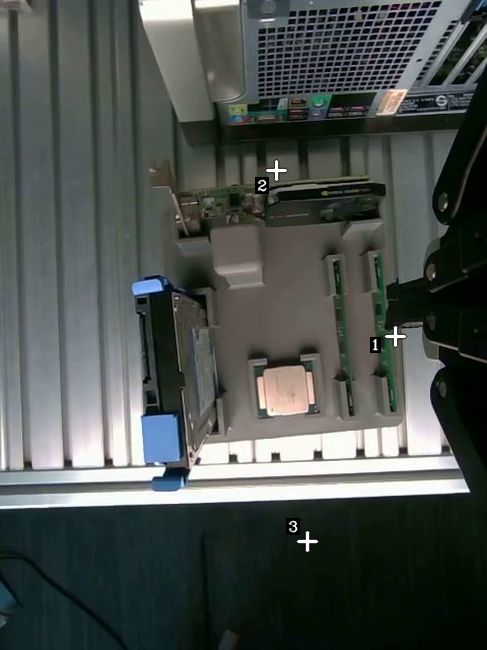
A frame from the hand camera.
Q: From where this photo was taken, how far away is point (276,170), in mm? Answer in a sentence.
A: The image puts point (276,170) at a depth of 381 mm.
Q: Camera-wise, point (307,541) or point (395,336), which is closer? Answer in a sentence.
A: In the depth comparison of point (307,541) and point (395,336), the closer one is point (395,336).
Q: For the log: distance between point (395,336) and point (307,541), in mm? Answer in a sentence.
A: The Euclidean distance from point (395,336) to point (307,541) measures 1071 mm.
